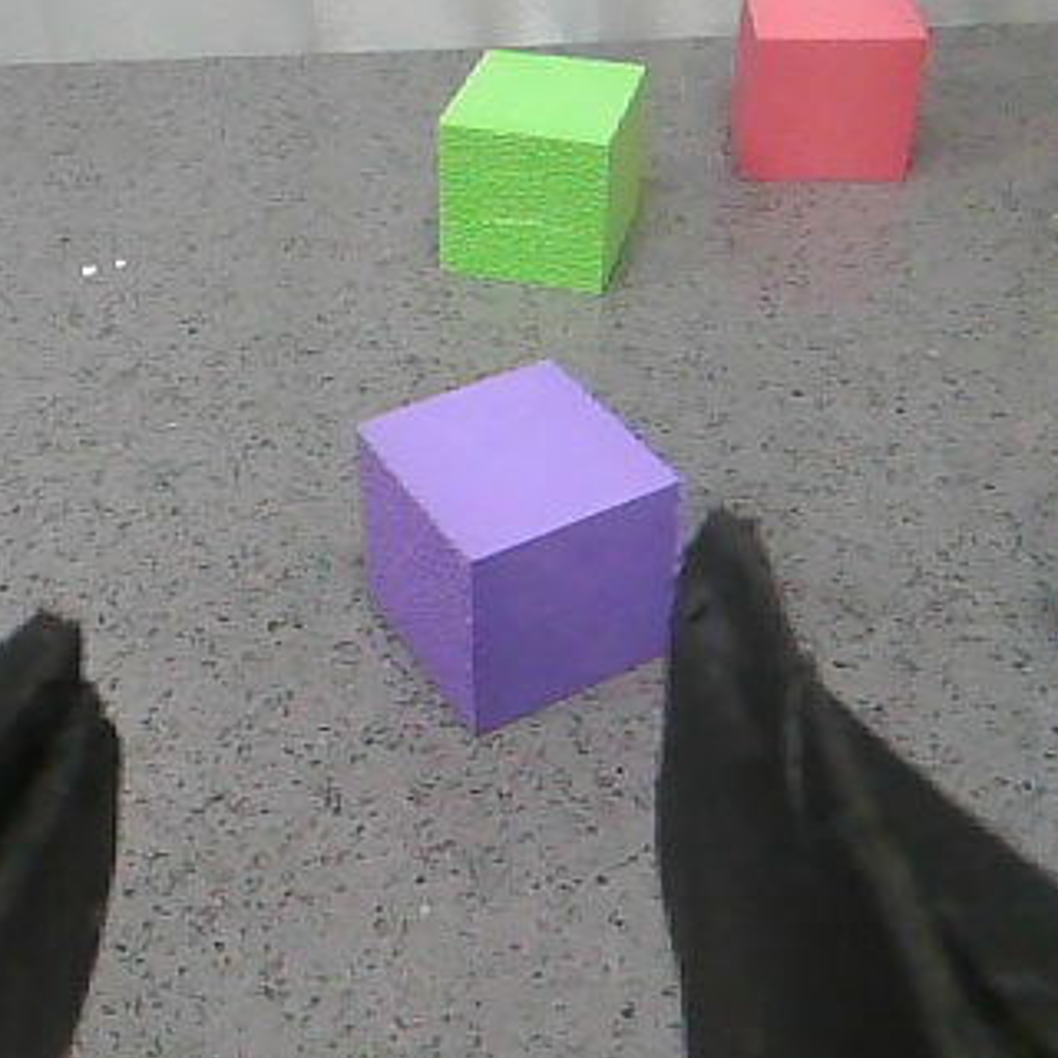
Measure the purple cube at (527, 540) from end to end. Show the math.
Real size ≈ 8.2 cm
Endpoints: (463, 388), (589, 683)
Apparent size = √((589 - 463)² + (683 - 388)²) = 321 px
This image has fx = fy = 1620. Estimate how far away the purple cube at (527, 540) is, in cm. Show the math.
Distance = focal length × real size / apparent size = 1620 × 8.2 / 321 = 41.4 cm
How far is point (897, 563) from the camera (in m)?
0.45
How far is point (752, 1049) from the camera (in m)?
0.10
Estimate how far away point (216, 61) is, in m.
0.74
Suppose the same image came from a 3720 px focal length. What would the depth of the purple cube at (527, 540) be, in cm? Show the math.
Distance = focal length × real size / apparent size = 3720 × 8.2 / 321 = 95.0 cm
